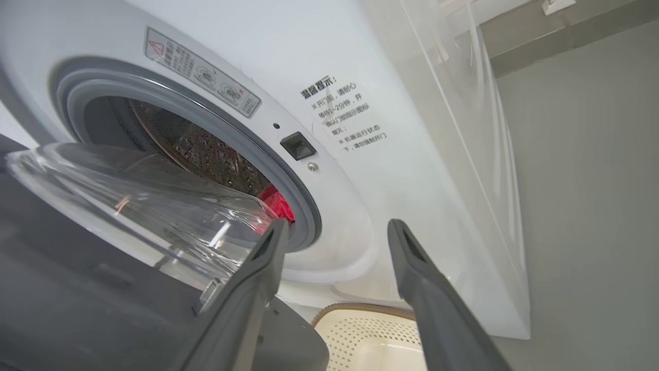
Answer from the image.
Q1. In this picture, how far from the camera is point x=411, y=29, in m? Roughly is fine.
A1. Close to 0.14 meters.

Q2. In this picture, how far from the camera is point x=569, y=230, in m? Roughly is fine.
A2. Close to 0.46 meters.

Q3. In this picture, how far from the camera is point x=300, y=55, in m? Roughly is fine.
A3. Close to 0.12 meters.

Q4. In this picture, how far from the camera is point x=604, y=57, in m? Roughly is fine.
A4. Close to 0.62 meters.

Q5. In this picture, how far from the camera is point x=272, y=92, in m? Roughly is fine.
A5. Close to 0.14 meters.

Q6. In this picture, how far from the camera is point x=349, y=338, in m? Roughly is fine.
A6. Close to 0.56 meters.

